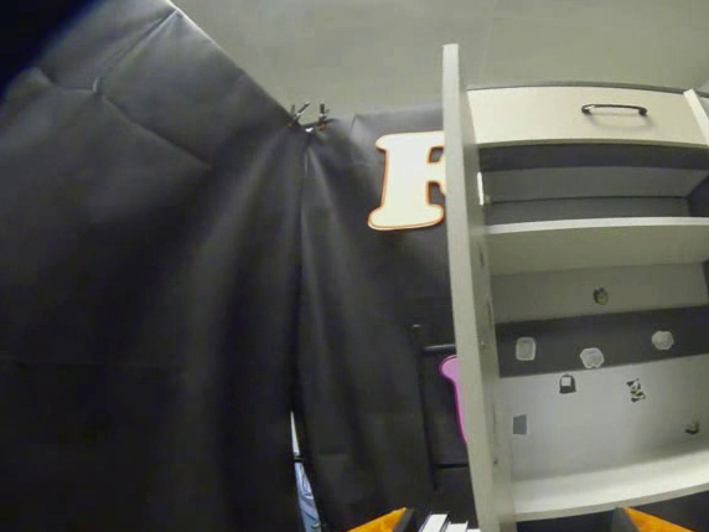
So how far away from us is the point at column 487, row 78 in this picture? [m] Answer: 1.966 meters
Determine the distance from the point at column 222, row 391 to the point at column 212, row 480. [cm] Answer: 17.0 centimeters
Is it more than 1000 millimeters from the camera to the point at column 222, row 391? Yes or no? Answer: no
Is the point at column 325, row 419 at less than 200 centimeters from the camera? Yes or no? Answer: yes
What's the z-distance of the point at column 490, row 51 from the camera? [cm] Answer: 176.8 centimeters
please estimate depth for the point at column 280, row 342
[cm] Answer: 83.3 centimeters
